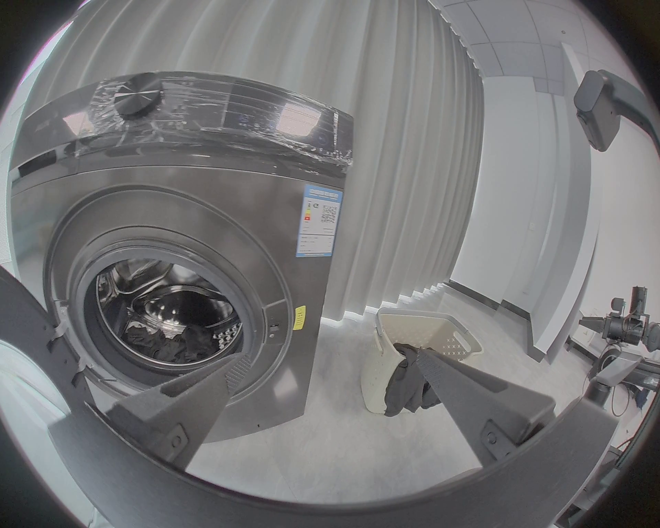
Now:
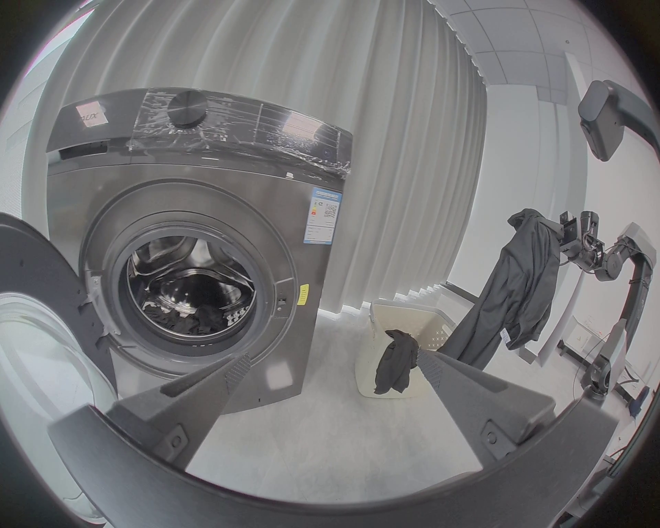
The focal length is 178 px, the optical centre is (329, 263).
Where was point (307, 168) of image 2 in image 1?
[297, 160]
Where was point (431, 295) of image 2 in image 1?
[435, 294]
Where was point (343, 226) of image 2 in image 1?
[342, 228]
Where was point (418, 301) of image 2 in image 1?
[423, 304]
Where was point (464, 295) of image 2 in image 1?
[468, 293]
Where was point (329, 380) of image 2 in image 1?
[334, 397]
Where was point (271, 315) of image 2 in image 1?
[263, 341]
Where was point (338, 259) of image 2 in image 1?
[338, 265]
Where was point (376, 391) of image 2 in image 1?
[387, 413]
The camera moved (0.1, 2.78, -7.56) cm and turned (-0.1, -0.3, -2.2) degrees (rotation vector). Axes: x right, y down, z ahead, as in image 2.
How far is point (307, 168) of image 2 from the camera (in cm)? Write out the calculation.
In image 1: (297, 160)
Lens distortion: too large to triangulate
Estimated depth ≈ 28.6 cm
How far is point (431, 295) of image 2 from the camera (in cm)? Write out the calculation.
In image 1: (435, 294)
Lens distortion: too large to triangulate
Estimated depth ≈ 178.7 cm
